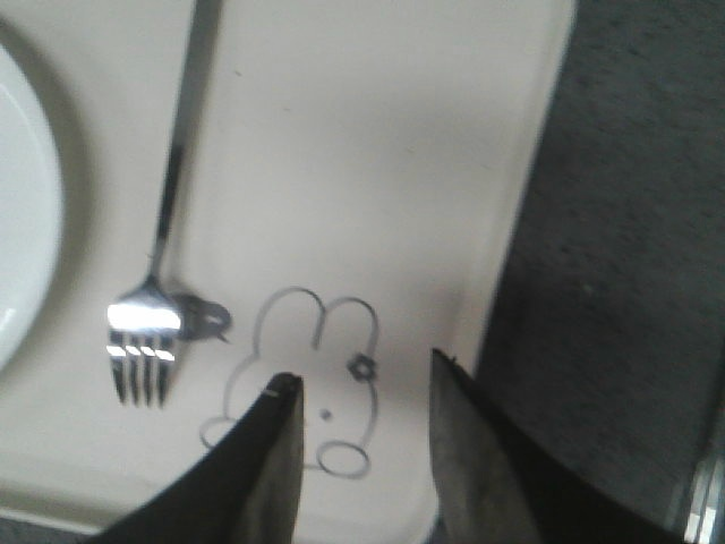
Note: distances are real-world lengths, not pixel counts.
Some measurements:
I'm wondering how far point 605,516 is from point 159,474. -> 19.5 cm
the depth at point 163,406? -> 22.0 cm
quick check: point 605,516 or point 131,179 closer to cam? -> point 605,516
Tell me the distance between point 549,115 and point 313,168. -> 10.0 cm
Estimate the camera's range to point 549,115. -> 23.1 cm
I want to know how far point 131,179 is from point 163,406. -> 9.0 cm
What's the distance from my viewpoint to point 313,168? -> 22.4 cm
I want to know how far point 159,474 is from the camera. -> 21.9 cm
